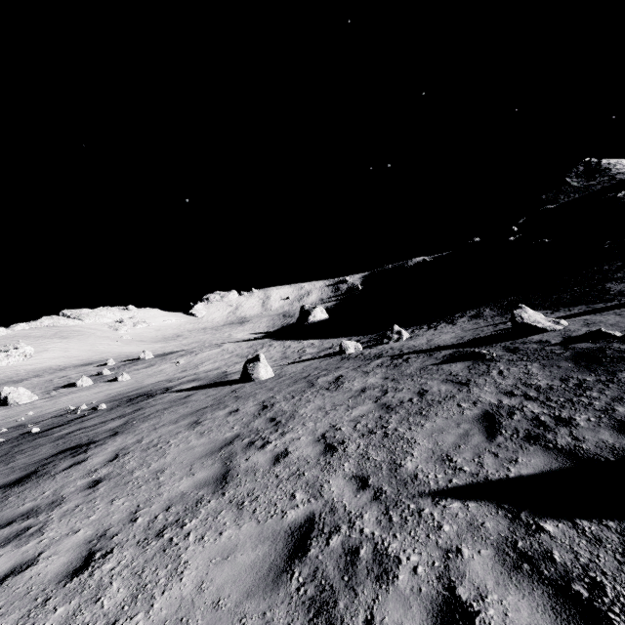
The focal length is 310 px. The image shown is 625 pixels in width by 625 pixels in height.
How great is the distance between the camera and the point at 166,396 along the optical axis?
15.8 meters

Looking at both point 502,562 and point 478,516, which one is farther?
point 478,516

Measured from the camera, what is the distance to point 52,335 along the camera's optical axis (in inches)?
3056

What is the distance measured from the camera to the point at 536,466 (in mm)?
4434

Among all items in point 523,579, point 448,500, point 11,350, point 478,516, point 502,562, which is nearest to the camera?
point 523,579

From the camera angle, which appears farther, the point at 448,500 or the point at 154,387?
the point at 154,387

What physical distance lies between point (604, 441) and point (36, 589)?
26.5 ft

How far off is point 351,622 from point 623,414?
17.5 ft

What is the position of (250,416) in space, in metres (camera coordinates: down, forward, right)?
(3.10, 9.31, -1.85)

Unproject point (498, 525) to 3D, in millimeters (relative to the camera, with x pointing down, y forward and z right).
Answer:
(2465, 3609, 2149)

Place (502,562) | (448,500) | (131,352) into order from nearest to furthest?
1. (502,562)
2. (448,500)
3. (131,352)

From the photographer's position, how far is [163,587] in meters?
3.75

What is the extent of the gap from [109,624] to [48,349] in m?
82.0

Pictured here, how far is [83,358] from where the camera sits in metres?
60.7

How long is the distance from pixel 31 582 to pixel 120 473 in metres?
2.94

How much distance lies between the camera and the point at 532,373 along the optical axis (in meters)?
7.72

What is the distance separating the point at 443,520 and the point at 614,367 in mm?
5931

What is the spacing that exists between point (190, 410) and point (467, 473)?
972 centimetres

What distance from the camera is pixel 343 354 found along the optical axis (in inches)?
754

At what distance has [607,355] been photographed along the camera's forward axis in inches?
296

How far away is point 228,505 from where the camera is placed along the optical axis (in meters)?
5.09

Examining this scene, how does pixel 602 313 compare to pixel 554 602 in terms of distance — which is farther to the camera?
pixel 602 313

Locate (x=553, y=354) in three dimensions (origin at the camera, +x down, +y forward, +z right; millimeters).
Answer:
(1153, 8680, 6686)
